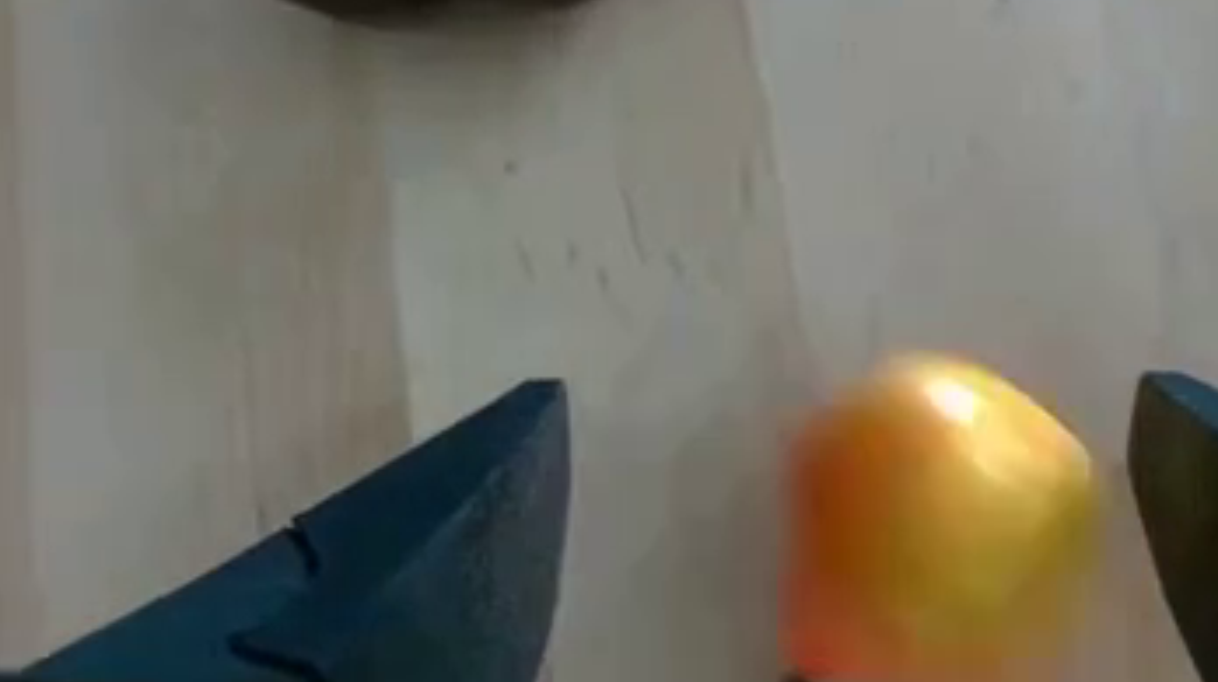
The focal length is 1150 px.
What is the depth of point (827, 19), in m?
0.14
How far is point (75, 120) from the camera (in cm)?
13.9
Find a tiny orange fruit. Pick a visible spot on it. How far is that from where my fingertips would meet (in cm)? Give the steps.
Where the fingertips would meet: pixel (882, 443), depth ≈ 10.9 cm
Tiny orange fruit: pixel (943, 519), depth ≈ 10.8 cm
Forward = object depth - fingertip depth = 10.8 - 10.9 = -0.1 cm
Right of the fingertips ≈ 0.6 cm
Down from the fingertips ≈ 0.7 cm
Straight-line distance = √(forward² + right² + down²) = √((-0.1)² + 0.6² + 0.7²) = 0.9 cm
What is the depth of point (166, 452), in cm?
12.9
